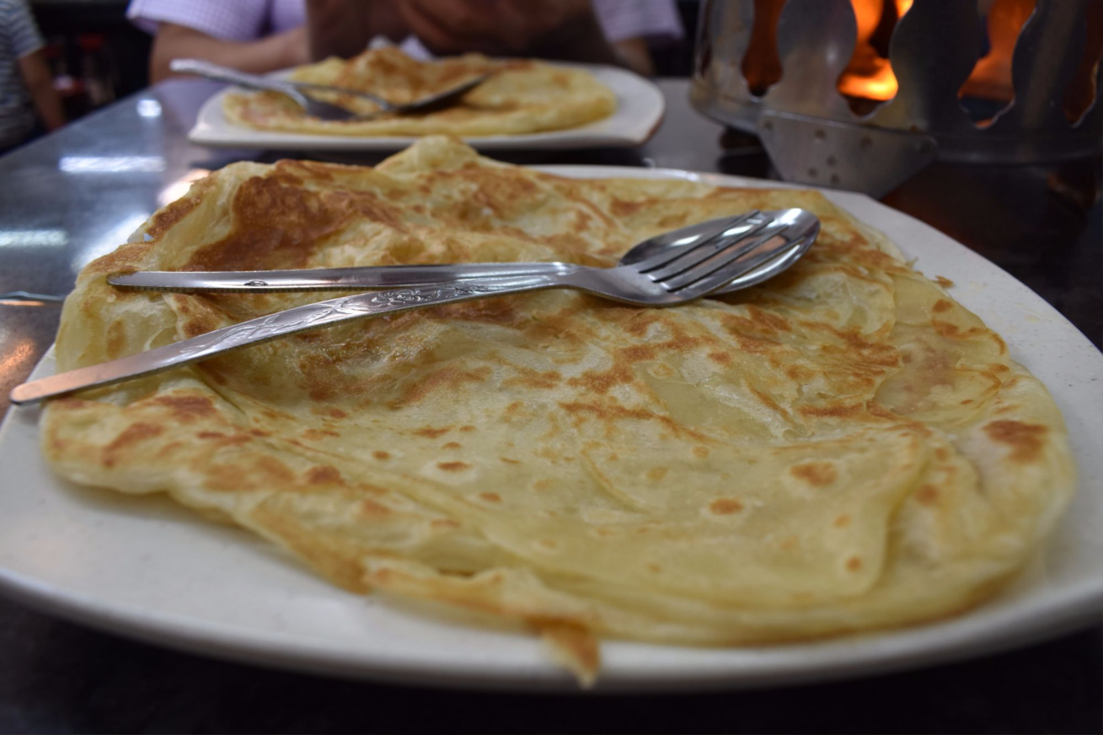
Can you tell how far the golden brown flatbread at pixel x=574, y=415 is from the camera?
25.4 centimetres
Along whichever side is longest, how long is the golden brown flatbread at pixel x=574, y=415?
23.3 centimetres
